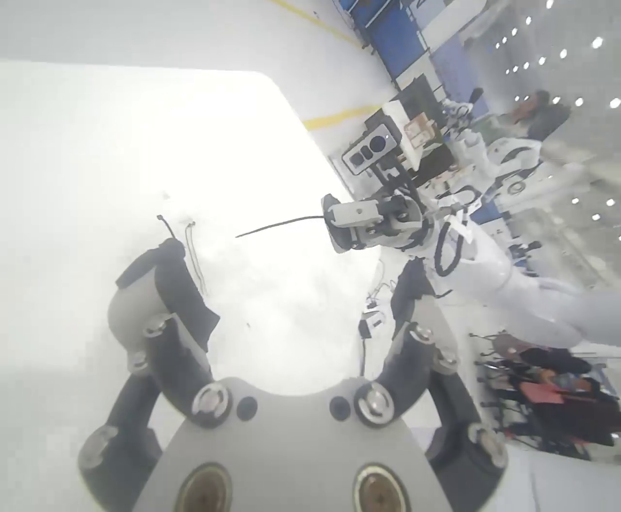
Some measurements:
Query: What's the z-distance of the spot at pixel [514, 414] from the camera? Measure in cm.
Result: around 279.6 centimetres
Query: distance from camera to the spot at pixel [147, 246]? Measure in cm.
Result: around 25.6 centimetres
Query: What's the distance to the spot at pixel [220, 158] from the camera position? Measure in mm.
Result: around 374 millimetres
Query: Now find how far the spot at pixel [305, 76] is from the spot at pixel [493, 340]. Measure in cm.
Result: around 426.7 centimetres
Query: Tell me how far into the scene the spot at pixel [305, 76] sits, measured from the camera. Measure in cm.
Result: around 234.8 centimetres
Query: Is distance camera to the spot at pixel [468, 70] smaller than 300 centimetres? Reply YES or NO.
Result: NO
